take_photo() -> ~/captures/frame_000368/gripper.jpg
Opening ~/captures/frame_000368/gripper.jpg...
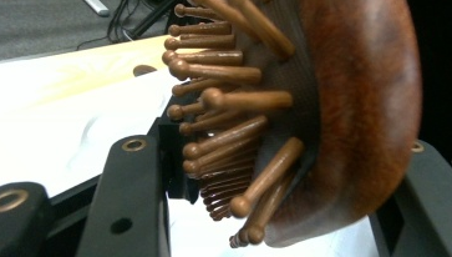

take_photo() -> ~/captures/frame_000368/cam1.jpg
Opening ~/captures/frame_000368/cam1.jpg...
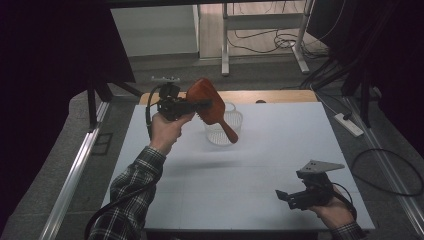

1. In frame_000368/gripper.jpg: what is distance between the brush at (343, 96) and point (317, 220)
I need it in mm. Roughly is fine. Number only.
34
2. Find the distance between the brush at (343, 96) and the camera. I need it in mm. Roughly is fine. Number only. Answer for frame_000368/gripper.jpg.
52
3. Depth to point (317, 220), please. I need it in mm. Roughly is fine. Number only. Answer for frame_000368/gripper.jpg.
69
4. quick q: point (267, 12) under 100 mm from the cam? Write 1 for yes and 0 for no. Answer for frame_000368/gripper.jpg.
1
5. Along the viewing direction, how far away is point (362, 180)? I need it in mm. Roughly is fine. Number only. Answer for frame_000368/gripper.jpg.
55
